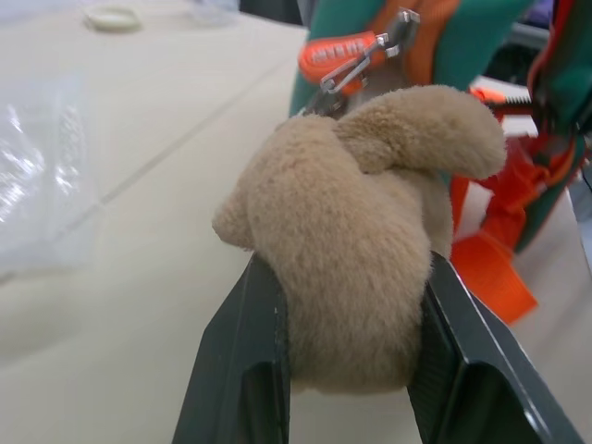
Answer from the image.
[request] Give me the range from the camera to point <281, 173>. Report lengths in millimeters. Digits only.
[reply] 73
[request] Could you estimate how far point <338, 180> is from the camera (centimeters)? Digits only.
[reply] 7.2
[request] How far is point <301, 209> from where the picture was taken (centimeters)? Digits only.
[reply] 6.8
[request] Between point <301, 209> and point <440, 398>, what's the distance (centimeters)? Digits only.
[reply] 4.0
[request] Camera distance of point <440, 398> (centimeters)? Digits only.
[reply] 6.0
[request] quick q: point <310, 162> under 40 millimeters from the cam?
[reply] No.
